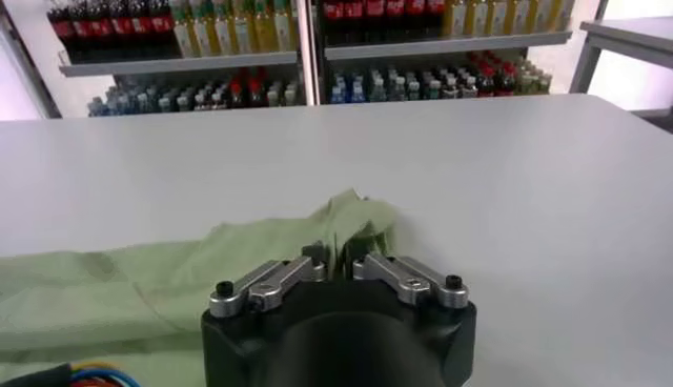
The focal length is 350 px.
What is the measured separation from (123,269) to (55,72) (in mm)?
2200

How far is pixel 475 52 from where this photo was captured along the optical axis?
4.552ft

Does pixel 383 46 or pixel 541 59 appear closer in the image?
pixel 383 46

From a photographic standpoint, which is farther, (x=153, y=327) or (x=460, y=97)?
(x=460, y=97)

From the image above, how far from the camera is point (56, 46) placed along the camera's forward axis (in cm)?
177.0

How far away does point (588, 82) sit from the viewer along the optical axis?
106.1cm

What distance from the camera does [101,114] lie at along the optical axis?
1330 millimetres

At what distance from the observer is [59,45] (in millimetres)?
1775

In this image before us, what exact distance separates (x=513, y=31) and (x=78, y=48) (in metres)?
1.536

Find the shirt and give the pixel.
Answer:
[168, 279]

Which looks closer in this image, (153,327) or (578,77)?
(153,327)

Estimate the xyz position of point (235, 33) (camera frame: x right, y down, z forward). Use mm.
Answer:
(-371, -570, 1208)

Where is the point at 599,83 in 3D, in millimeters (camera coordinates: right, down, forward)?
(1341, -574, 1762)

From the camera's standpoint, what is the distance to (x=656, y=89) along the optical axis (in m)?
1.748

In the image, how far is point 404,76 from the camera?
1414 millimetres

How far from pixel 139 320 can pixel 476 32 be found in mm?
1301

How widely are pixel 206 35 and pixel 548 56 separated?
4.808 ft

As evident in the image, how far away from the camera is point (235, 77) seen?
141.6cm
